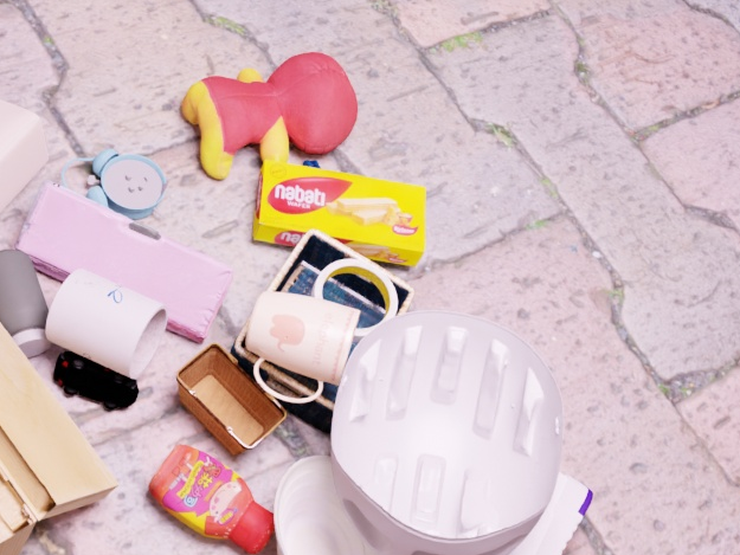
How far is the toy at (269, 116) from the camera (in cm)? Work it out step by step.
Edges: (183, 118), (348, 77)
Actual size ≈ 20.6 cm
Apparent size = √((348 − 183)² + (118 − 77)²) = 170 px
Focal length ≈ 1090 px
Distance = focal length × actual size / apparent size = 1090 × 20.6 / 170 = 132.1 cm
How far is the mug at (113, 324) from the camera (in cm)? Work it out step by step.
Edges: (51, 302), (157, 348)
Actual size ≈ 12.1 cm
Apparent size = √((157 − 51)² + (348 − 302)²) = 116 px
Distance = focal length × actual size / apparent size = 1090 × 12.1 / 116 = 113.7 cm
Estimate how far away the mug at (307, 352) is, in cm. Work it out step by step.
Edges: (309, 295), (279, 400)
Actual size ≈ 11.2 cm
Apparent size = √((309 − 279)² + (400 − 295)²) = 109 px
Distance = focal length × actual size / apparent size = 1090 × 11.2 / 109 = 112.0 cm
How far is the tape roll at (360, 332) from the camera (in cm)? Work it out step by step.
Edges: (330, 263), (389, 319)
Actual size ≈ 8.9 cm
Apparent size = √((389 − 330)² + (319 − 263)²) = 81 px
Distance = focal length × actual size / apparent size = 1090 × 8.9 / 81 = 119.8 cm
